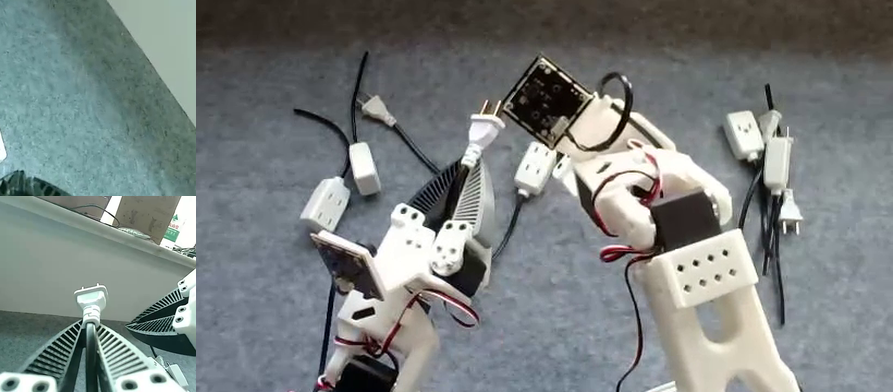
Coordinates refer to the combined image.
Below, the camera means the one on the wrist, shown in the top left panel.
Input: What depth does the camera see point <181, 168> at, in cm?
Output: 41.3
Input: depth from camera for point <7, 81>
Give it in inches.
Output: 12.1
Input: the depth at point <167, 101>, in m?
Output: 0.439
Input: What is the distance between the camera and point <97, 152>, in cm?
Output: 34.4
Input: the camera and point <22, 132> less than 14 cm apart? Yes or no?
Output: no
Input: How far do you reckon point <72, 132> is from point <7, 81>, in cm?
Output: 8.4
